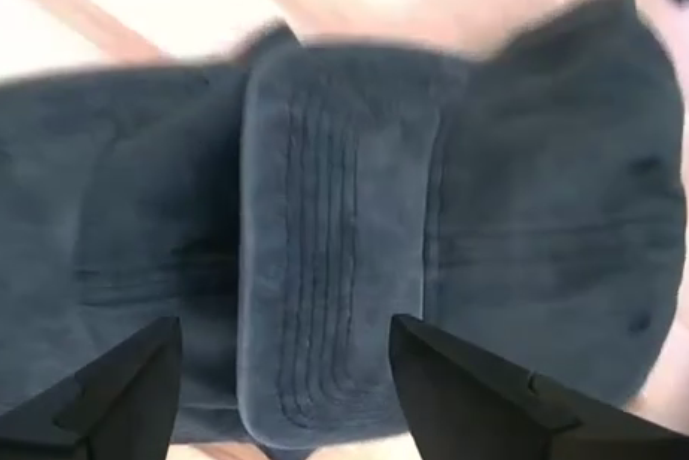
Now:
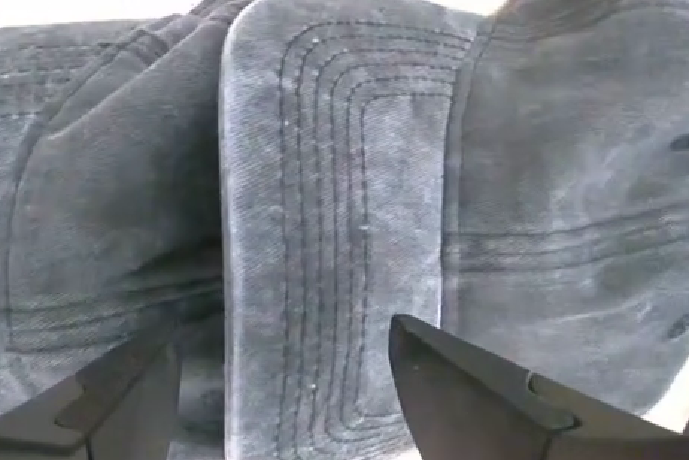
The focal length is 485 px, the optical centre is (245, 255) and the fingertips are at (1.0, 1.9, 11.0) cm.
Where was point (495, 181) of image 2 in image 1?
[469, 193]
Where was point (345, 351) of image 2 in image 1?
[334, 319]
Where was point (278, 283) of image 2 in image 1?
[281, 260]
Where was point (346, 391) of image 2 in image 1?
[336, 354]
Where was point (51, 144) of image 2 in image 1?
[120, 152]
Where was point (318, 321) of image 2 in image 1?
[312, 292]
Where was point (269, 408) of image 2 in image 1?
[271, 357]
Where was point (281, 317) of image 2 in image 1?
[282, 286]
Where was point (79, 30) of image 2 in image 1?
[145, 73]
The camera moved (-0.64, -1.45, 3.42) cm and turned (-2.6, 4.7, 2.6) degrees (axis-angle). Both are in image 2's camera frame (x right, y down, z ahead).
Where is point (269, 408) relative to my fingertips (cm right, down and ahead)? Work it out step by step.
In image 1: (271, 357)
Lens distortion: small
Corrected for the turn = (271, 357) rotated by (2.6, -4.7, -2.6) degrees = (235, 334)
Disparity in y = 334 - 408 = -74 px
Pixels from centre = 334 - 255 = 79 px
Depth = (focal length * move down - pixels from centre * move ahead) / disparity = (485 * (-1.45) - 79 * 3.42) / (-74) = (-703.25 - 270.18) / (-74) = -973.43 / (-74) = 13.2 cm
Right of the camera = (x - centre x) * depth / focal length = (269 - 245) * 13.2 / 485 = 0.7 cm
Down from the camera = (y - centre y) * depth / focal length = (408 - 255) * 13.2 / 485 = 4.2 cm
Offset = (right, down, depth) - fingertips = (0.7, 4.2, 13.2) - (1.0, 1.9, 11.0) = (-0.3, 2.3, 2.2) cm
Would the fingertips close on that exact spot? no
